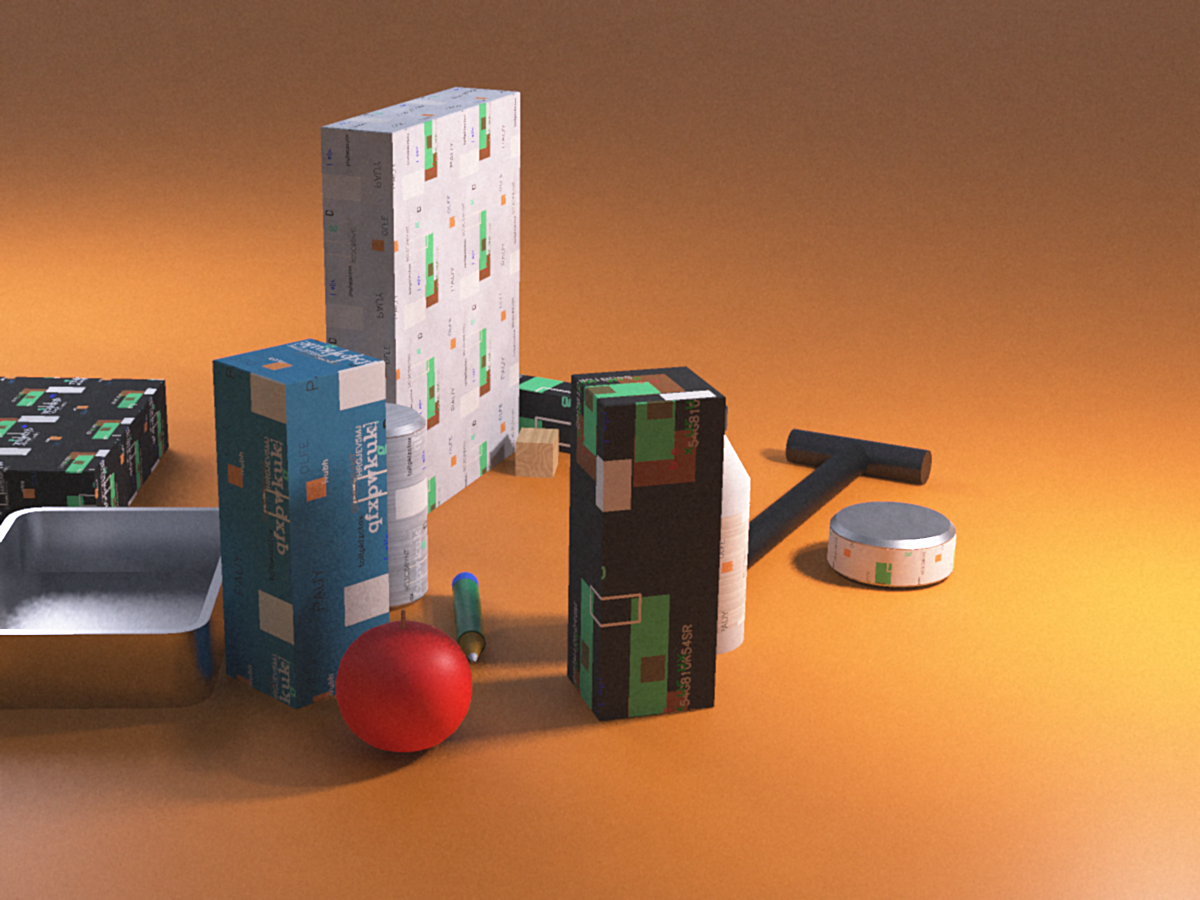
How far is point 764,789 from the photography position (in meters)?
1.074

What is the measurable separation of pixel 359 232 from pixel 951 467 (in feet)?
1.694

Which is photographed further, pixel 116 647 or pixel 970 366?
pixel 970 366

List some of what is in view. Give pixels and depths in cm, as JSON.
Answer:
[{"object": "marker", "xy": [468, 615], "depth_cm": 124.7}]

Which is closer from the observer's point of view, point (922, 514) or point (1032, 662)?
point (1032, 662)

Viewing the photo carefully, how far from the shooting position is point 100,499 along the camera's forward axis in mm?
1389

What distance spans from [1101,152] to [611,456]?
2.075 meters

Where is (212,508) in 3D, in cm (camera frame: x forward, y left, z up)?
(133.6, 25.6, -3.9)

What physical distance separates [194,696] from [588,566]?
0.238m

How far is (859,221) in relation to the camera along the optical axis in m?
2.484

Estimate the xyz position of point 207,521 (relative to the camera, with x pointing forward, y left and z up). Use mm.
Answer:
(1335, 259, -47)

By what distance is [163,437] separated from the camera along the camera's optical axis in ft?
5.188

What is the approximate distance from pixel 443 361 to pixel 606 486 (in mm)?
382

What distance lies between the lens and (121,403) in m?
1.521

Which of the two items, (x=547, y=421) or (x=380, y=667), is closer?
(x=380, y=667)

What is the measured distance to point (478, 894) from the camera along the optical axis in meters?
0.968

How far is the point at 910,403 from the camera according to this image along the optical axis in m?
1.752

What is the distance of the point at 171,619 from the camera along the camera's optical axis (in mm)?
1269
